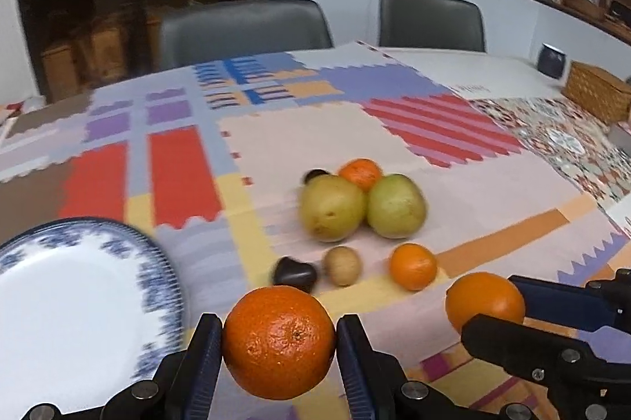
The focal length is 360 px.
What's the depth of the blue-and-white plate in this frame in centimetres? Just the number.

21.7

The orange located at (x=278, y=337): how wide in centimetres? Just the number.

3.6

